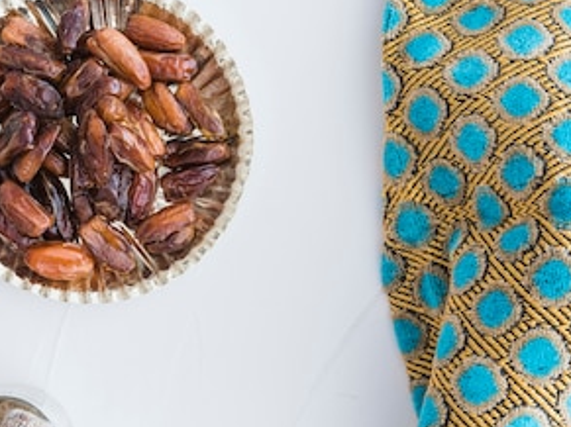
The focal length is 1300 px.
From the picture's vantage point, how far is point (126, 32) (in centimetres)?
107

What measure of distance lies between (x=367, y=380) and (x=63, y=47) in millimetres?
380

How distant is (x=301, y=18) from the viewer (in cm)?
113

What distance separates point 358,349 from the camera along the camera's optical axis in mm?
1114

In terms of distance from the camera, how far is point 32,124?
102 cm

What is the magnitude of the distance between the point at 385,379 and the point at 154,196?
255 millimetres

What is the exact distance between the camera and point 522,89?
106 centimetres

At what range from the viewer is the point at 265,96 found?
1.12 m

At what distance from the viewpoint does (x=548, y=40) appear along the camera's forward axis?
107 centimetres

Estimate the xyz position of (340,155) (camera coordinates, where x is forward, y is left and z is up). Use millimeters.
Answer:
(1124, -47, 50)

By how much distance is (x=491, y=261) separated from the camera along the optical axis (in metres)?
1.05

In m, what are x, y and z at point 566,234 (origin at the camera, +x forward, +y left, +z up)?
(1.03, -0.22, -0.02)

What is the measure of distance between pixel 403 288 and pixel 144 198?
0.24 metres

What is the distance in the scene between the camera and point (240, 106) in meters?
1.07

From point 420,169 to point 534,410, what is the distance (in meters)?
0.22

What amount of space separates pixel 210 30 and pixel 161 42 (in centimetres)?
4

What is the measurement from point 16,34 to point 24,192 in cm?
13

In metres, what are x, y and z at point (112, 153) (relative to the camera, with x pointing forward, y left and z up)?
(1.02, 0.14, 0.05)
